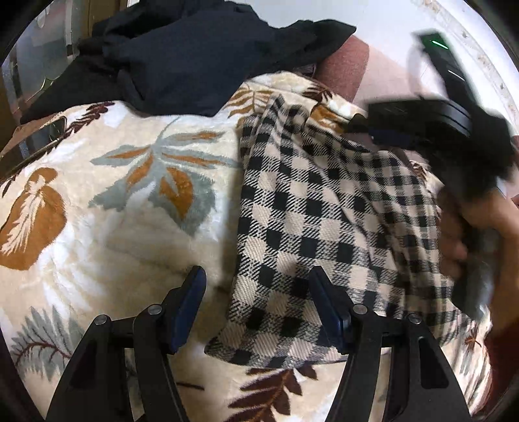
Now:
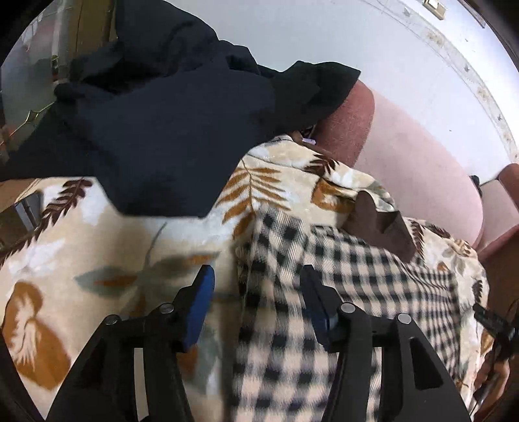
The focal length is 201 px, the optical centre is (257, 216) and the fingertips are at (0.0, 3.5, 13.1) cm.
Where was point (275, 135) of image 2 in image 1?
[277, 70]
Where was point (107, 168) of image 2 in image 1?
[132, 80]
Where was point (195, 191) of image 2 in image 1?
[206, 92]
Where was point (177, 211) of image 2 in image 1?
[191, 107]
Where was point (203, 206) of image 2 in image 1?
[214, 103]
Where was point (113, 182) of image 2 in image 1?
[137, 88]
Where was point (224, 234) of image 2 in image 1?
[229, 123]
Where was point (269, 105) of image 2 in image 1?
[271, 42]
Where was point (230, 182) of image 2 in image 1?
[235, 95]
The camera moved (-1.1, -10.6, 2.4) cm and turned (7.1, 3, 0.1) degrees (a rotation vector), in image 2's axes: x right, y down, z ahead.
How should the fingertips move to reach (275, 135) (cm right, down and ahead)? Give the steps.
Same point in image 1: (277, 70)
Lens distortion: too large to triangulate
Estimated depth ≈ 31.2 cm
Right of the camera ≈ 3.0 cm
Down from the camera ≈ -13.4 cm
From the fingertips = (right, down, depth) − fingertips = (3.0, -13.4, 31.2) − (0.0, 3.5, 13.1) = (3.0, -16.9, 18.1) cm
Would closing now pinch that exact spot? no
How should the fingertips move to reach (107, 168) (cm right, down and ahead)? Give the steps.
Same point in image 1: (132, 80)
Lens distortion: too large to triangulate
Estimated depth ≈ 16.2 cm
Right of the camera ≈ -15.7 cm
Down from the camera ≈ -5.0 cm
From the fingertips = (right, down, depth) − fingertips = (-15.7, -5.0, 16.2) − (0.0, 3.5, 13.1) = (-15.7, -8.5, 3.1) cm
Would closing now pinch that exact spot? no
